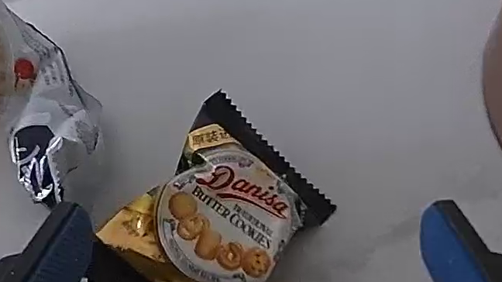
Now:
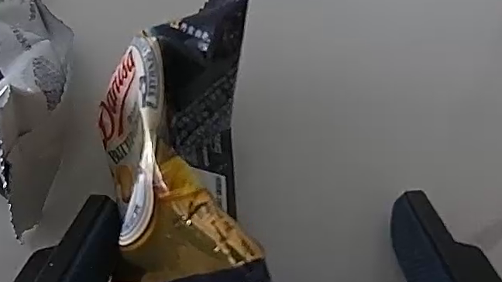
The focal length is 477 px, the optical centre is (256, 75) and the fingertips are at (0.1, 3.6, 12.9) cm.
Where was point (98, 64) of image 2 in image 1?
[121, 126]
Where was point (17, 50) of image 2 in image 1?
[63, 118]
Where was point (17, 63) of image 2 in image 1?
[64, 126]
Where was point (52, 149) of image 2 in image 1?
[93, 178]
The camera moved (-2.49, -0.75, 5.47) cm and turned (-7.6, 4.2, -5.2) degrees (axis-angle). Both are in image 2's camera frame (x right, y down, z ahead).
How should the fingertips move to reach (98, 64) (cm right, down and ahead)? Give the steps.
In image 1: (121, 126)
Lens distortion: too large to triangulate
Estimated depth ≈ 14.7 cm
Right of the camera = (x - centre x) · depth / focal length = (98 - 256) · 14.7 / 477 = -4.9 cm
Down from the camera = (y - centre y) · depth / focal length = (64 - 75) · 14.7 / 477 = -0.3 cm
From the fingertips = (right, down, depth) - fingertips = (-4.9, -0.3, 14.7) - (0.1, 3.6, 12.9) = (-5.0, -3.9, 1.8) cm
Between the fingers? no
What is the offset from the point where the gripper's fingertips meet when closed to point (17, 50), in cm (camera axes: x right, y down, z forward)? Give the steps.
In image 1: (63, 118)
Lens distortion: too large to triangulate
Estimated depth ≈ 12.1 cm
Right of the camera ≈ -6.7 cm
Down from the camera ≈ -0.7 cm
From the fingertips = (right, down, depth) - fingertips = (-6.7, -0.7, 12.1) - (0.1, 3.6, 12.9) = (-6.8, -4.3, -0.8) cm
Between the fingers? no
